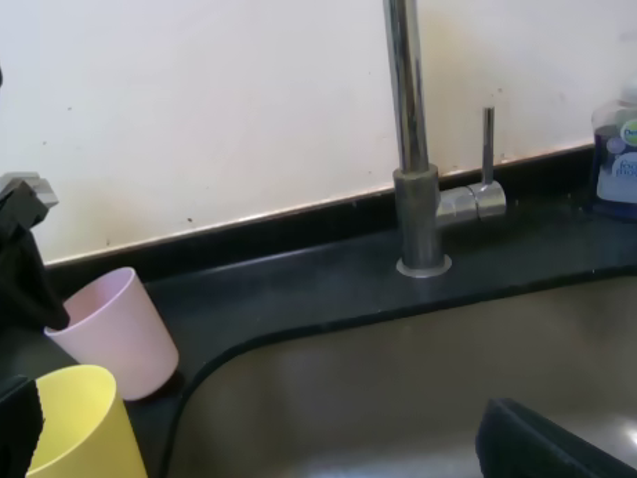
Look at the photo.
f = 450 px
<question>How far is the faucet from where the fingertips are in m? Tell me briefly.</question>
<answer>I'd put it at 0.351 meters.</answer>
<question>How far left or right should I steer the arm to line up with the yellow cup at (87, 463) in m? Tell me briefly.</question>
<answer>0.087 meters to the left, more or less.</answer>
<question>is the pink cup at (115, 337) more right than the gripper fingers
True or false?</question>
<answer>False.</answer>
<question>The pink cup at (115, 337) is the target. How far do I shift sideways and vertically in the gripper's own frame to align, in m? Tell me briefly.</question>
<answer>It's 0.108 meters to the left and 0.132 meters down.</answer>
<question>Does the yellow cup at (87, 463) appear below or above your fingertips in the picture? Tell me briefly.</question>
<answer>The yellow cup at (87, 463) appears below the fingertips in the picture.</answer>
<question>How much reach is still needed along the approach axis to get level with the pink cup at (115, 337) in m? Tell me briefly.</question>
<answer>That'd be 0.187 meters.</answer>
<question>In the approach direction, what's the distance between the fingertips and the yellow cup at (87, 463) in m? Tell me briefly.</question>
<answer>The yellow cup at (87, 463): 0.076 meters.</answer>
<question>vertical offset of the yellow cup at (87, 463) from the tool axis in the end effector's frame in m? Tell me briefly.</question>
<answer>Go 0.121 meters down.</answer>
